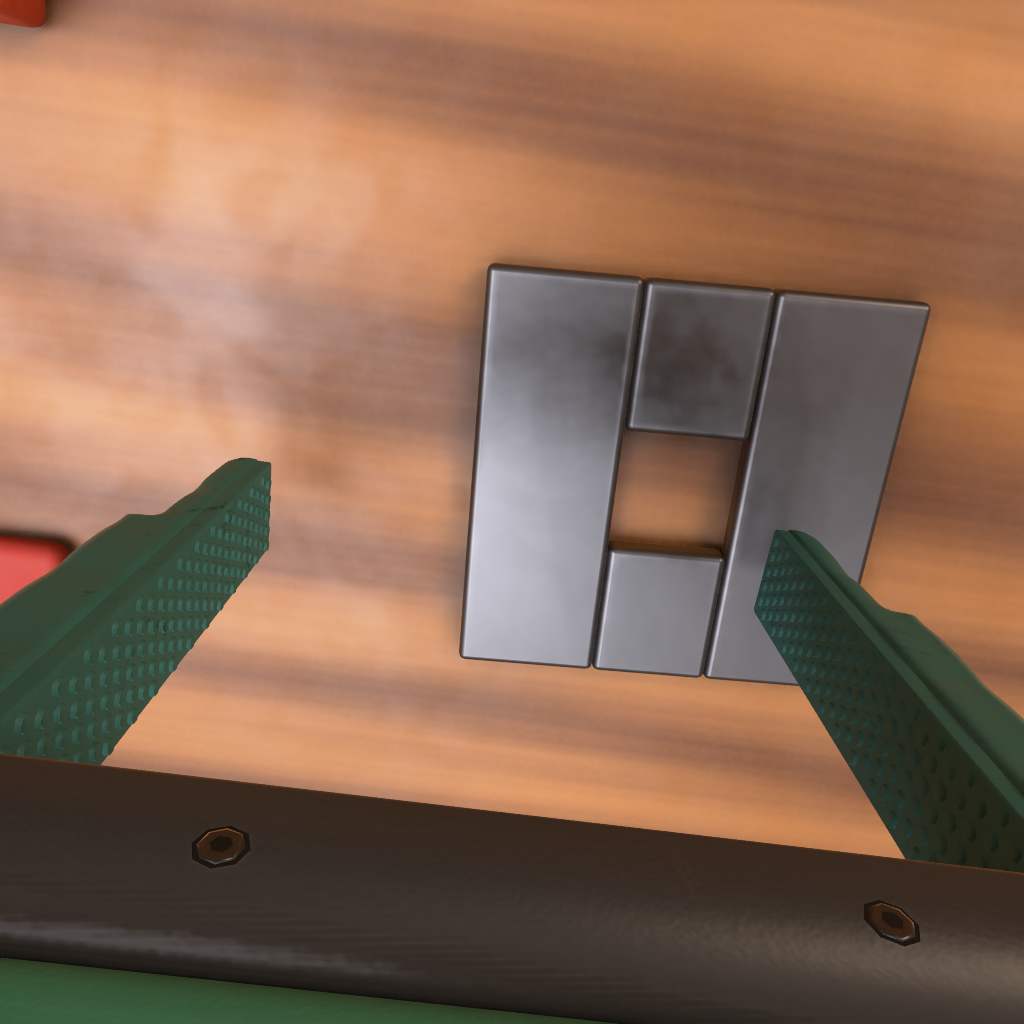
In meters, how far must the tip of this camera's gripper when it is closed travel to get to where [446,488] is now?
0.03

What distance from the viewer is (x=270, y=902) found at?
0.208 ft

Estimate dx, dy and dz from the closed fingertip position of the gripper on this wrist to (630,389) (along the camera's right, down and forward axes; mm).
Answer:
(30, -40, 6)

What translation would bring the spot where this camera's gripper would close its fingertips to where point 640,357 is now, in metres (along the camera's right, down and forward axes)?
(0.032, -0.047, 0.002)

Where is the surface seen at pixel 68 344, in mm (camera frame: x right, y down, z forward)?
(-121, -46, 218)

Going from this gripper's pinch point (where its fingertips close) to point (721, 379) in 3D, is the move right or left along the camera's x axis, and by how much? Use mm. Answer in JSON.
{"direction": "right", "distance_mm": 53}

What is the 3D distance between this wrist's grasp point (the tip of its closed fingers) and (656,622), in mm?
55

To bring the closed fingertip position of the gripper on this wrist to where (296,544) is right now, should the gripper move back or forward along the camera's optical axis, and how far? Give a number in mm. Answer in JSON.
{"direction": "forward", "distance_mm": 29}

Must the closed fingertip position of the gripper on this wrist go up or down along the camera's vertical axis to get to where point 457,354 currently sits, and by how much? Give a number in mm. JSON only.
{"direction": "up", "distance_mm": 50}

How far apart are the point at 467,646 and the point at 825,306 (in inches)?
5.36

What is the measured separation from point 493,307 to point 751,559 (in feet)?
0.33

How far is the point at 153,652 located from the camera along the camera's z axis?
13.9cm

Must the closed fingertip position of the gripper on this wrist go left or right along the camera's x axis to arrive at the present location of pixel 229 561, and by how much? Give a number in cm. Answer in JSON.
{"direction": "left", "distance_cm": 6.5}

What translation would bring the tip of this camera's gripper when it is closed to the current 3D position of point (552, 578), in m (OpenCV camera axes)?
(0.010, 0.012, 0.023)

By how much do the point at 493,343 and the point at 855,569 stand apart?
122 mm

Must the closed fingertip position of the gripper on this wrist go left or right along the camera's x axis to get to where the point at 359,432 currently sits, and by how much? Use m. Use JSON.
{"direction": "left", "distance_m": 0.045}

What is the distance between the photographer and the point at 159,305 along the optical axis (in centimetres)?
21.4

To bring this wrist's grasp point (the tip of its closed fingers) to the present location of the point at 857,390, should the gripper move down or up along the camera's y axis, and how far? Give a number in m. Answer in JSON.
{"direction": "up", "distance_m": 0.039}

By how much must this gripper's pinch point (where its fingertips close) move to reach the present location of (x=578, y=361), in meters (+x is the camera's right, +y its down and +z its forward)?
(0.015, -0.046, 0.002)

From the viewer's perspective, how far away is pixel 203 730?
259 millimetres
